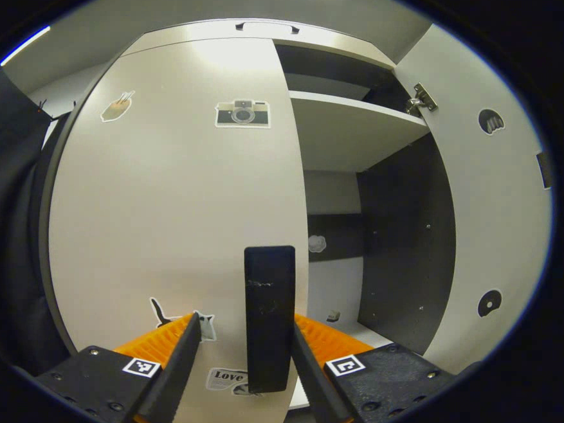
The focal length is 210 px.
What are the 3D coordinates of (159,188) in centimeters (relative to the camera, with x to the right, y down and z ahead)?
(-9.4, -2.1, 13.7)

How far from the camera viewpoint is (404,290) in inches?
12.80

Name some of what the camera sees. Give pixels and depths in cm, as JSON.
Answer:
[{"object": "shelf", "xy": [346, 128], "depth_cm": 26.6}]

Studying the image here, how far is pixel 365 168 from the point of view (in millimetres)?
459

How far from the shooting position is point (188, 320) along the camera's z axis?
0.118 m

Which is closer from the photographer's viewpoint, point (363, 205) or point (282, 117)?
point (282, 117)

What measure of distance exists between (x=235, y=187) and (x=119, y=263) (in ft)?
0.391

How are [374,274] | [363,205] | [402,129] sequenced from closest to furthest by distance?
[402,129], [374,274], [363,205]

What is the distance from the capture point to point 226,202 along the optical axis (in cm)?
14.6

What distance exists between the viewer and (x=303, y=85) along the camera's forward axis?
1.141ft

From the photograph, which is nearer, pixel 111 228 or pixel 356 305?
pixel 111 228

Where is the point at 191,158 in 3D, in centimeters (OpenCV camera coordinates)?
(-7.0, -4.9, 14.6)

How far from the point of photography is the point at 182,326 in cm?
11.0

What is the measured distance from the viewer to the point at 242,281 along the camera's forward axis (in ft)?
0.459

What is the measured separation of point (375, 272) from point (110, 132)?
0.554m

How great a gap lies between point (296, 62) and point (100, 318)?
1.583 ft

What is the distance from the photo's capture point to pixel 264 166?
0.514 ft

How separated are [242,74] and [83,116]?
0.196 metres
